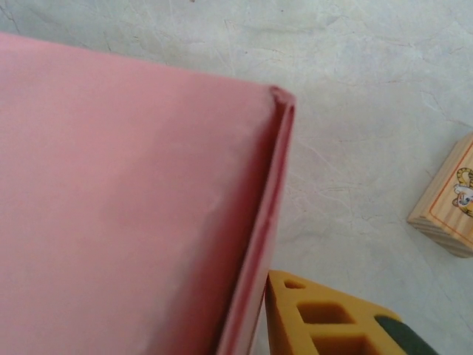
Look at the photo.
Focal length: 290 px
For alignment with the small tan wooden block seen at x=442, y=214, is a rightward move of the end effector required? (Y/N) Y
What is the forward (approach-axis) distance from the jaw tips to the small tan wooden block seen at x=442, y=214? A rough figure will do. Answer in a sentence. The forward offset of the small tan wooden block seen at x=442, y=214 from the gripper's fingertips along the gripper's pointing direction is 4 centimeters.
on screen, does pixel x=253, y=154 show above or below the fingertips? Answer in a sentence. Pixel x=253, y=154 appears above the fingertips in the image.
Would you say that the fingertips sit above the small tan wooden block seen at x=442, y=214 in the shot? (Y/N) N.
